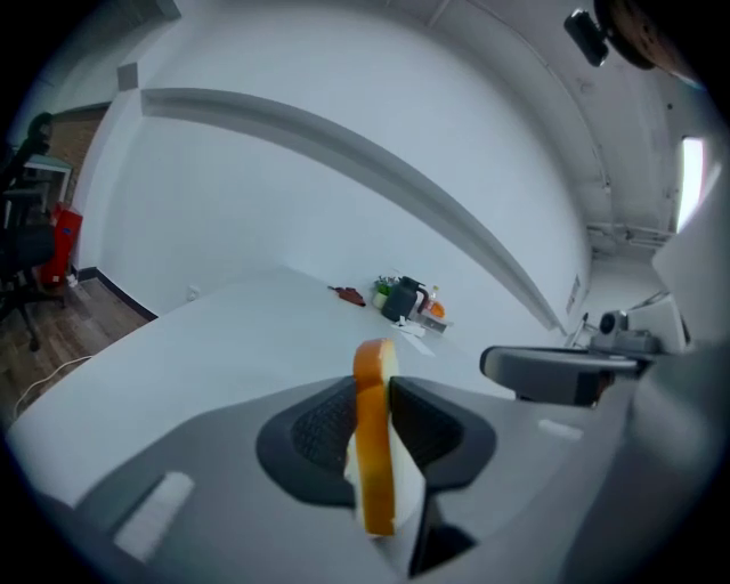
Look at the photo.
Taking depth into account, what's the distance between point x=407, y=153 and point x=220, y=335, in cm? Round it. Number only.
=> 95
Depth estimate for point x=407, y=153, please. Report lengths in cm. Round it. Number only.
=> 67
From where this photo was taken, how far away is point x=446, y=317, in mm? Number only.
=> 1138
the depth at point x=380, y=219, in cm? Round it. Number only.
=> 86
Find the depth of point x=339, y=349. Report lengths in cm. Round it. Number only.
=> 34
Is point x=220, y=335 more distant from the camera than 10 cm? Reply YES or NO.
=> YES
